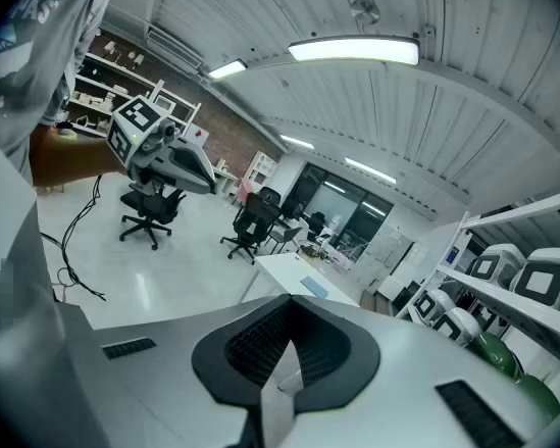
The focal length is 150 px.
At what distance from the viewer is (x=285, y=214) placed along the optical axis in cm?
544.1

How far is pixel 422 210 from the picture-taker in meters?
3.259

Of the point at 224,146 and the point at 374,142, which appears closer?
the point at 374,142

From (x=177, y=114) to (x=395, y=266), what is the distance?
21.847 ft

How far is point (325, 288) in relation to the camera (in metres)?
1.176

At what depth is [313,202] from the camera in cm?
542.6

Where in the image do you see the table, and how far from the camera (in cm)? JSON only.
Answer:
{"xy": [283, 274], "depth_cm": 106.0}

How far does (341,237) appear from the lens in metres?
4.795

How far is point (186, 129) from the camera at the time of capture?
2.907m

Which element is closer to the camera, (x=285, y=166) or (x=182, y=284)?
(x=182, y=284)

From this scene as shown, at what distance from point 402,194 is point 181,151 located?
4.997 m

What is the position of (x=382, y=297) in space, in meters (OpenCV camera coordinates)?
(2.650, 1.951, 3.372)

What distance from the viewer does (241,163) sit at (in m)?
5.075

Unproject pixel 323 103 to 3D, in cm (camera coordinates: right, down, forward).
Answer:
(75.1, -212.2, 223.4)

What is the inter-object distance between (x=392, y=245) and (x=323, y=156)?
358.0 cm

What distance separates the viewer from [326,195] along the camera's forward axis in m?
5.160

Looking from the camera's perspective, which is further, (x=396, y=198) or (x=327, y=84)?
(x=396, y=198)

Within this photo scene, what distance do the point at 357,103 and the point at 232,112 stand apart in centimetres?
368.8
